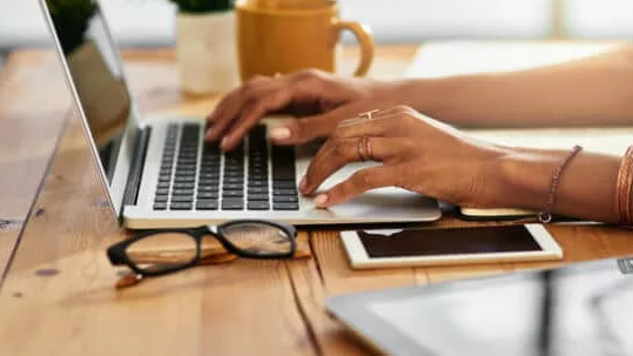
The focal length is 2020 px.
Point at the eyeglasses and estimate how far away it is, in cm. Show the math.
Pixel: (193, 250)
Opposite edges: (108, 257), (296, 234)
Span in the image = sqrt((296 - 108)**2 + (257 - 234)**2) = 189 px
True span ~ 12.3 cm
Depth = focal length * true span / span in the image = 2020 * 12.3 / 189 = 131.5 cm
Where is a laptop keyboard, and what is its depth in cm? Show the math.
Pixel: (224, 173)
Opposite edges: (160, 168), (294, 179)
Span in the image = sqrt((294 - 160)**2 + (179 - 168)**2) = 134 px
True span ~ 9.8 cm
Depth = focal length * true span / span in the image = 2020 * 9.8 / 134 = 147.7 cm
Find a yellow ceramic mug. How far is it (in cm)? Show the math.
Pixel: (294, 35)
Opposite edges: (236, 31), (372, 40)
Span in the image = sqrt((372 - 236)**2 + (40 - 31)**2) = 136 px
True span ~ 11.5 cm
Depth = focal length * true span / span in the image = 2020 * 11.5 / 136 = 170.8 cm
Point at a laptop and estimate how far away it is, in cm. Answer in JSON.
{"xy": [169, 146], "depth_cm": 156.4}
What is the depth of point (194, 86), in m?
1.784
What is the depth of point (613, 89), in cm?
163.7
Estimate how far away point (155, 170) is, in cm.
148.3
